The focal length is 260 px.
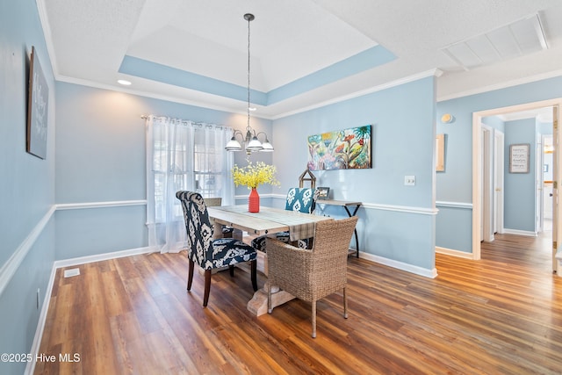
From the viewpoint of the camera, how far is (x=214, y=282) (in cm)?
298

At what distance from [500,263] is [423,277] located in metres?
1.39

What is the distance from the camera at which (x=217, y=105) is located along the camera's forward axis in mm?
4609

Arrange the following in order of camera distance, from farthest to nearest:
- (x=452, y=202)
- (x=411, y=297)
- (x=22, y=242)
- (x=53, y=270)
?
(x=452, y=202)
(x=53, y=270)
(x=411, y=297)
(x=22, y=242)

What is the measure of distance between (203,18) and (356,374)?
3858mm

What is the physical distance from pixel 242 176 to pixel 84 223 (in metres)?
2.39

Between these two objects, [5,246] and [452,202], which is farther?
[452,202]

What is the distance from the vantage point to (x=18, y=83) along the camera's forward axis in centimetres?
138

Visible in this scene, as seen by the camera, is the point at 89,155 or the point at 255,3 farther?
the point at 89,155

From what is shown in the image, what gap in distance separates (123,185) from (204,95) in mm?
1816

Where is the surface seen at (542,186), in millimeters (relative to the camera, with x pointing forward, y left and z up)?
(5562, -5551, 19)

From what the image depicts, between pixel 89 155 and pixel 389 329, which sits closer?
pixel 389 329

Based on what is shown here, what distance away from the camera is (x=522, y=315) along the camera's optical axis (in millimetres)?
2242

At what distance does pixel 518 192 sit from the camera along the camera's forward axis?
5398mm

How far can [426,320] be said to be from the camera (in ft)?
7.16

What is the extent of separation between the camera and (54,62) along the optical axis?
294 centimetres

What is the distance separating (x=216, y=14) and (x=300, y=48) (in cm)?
117

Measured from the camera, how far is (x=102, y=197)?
3674mm

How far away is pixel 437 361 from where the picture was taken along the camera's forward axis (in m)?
1.70

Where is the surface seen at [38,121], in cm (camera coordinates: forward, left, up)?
(184, 171, 46)

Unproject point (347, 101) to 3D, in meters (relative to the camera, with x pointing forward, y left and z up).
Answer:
(4.05, -1.03, 1.33)

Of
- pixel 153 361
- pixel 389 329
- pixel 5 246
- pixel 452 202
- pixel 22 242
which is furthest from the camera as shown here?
pixel 452 202

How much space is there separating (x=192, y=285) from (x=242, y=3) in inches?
124
